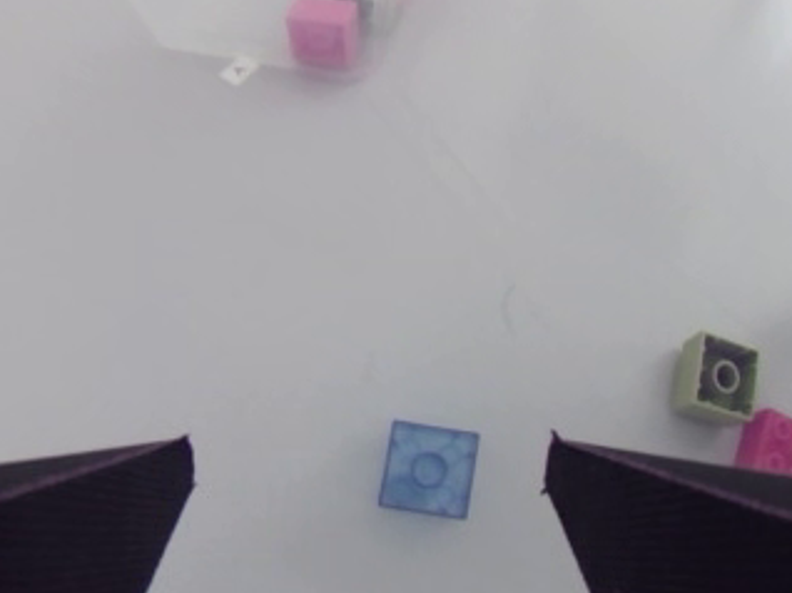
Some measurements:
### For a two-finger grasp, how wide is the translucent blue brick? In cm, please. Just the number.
3.0

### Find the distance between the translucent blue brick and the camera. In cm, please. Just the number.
19.2

